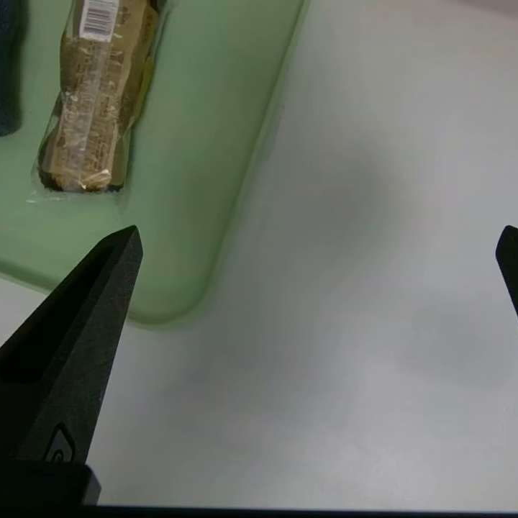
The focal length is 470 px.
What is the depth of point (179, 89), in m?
0.27
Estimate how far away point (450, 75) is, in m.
0.26
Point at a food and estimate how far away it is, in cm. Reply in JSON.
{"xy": [108, 37], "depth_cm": 24.1}
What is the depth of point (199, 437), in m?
0.26
